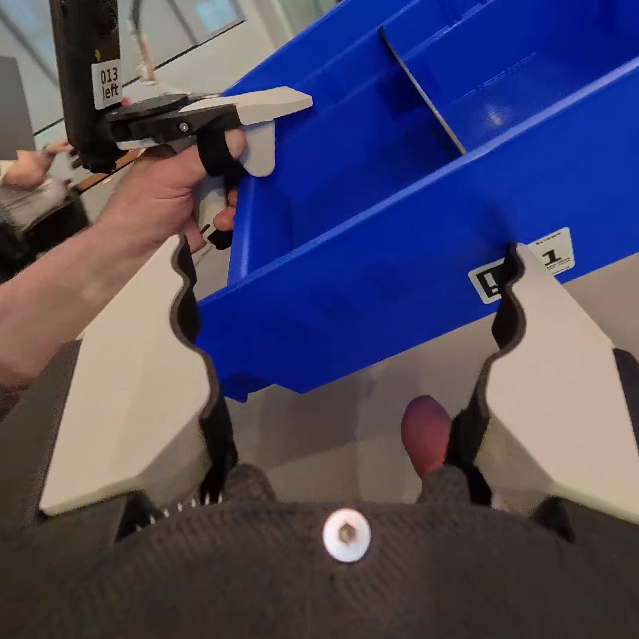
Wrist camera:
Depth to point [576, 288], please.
Approximately 30.1 cm.

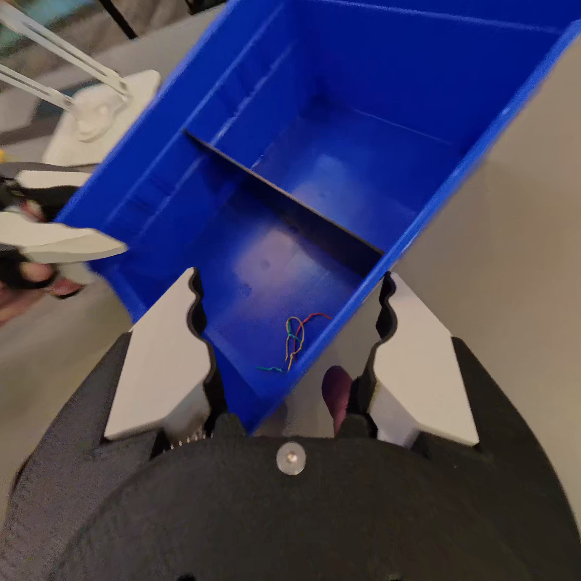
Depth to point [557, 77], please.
Approximately 18.7 cm.

